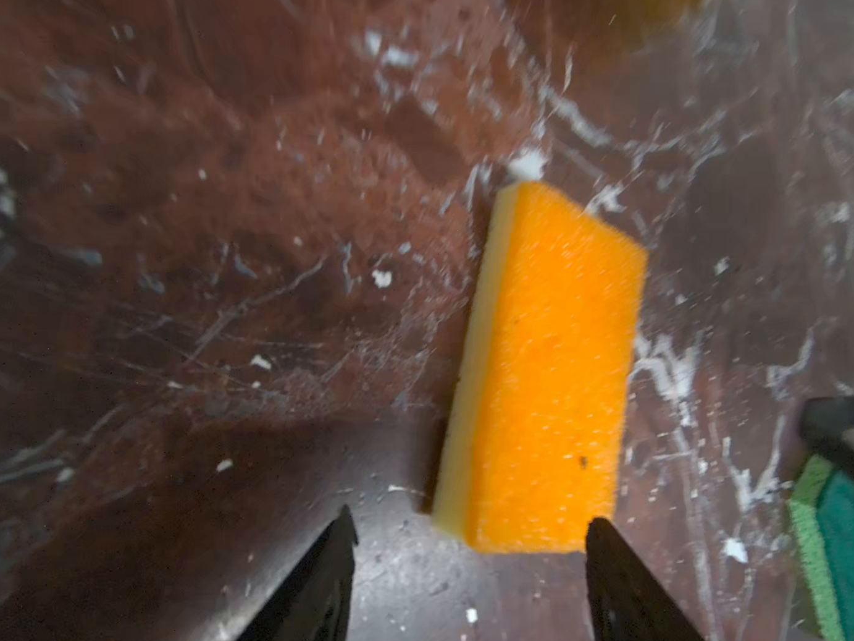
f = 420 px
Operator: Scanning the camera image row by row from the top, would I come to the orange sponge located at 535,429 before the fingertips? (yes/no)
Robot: Yes.
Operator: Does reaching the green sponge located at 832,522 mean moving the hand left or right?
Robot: Right for the green sponge located at 832,522.
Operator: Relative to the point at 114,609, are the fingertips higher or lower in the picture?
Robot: The fingertips are higher in the picture.
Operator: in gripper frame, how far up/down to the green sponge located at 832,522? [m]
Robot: Go 0.160 m down.
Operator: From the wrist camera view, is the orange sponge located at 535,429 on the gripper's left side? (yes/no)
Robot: no
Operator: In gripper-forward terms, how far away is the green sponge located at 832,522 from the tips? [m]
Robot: Still 0.126 m.
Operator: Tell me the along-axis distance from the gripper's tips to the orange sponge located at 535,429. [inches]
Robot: Still 1.9 in.
